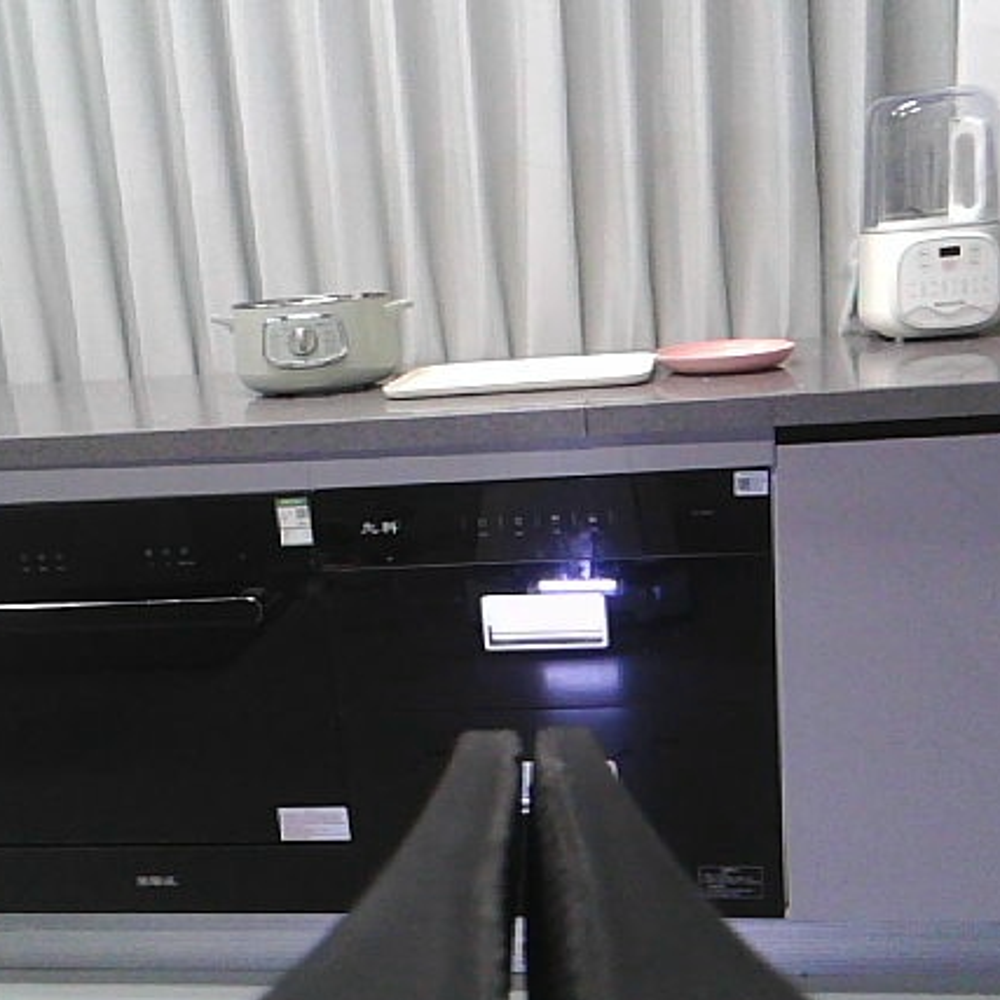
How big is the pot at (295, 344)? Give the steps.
Real size ≈ 24.2 cm
Edges: (235, 349), (398, 337)
Size in pixels = √((398 - 235)² + (349 - 337)²) = 163 px
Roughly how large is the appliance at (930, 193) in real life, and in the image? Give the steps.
Real size ≈ 36.5 cm
Edges: (930, 92), (930, 336)
Size in pixels = 336 - 92 = 244 px
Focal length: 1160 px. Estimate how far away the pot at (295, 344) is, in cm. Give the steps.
Depth = focal length · real size / size in pixels = 1160 · 24.2 / 163 = 172.2 cm
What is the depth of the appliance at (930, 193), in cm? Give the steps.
Depth = focal length · real size / size in pixels = 1160 · 36.5 / 244 = 173.5 cm
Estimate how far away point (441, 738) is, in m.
1.589
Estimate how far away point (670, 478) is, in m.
1.452
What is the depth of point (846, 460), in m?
1.412
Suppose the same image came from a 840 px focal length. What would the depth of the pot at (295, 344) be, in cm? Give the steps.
Depth = focal length · real size / size in pixels = 840 · 24.2 / 163 = 124.7 cm
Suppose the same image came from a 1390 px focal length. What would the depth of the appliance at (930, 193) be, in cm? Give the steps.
Depth = focal length · real size / size in pixels = 1390 · 36.5 / 244 = 207.9 cm
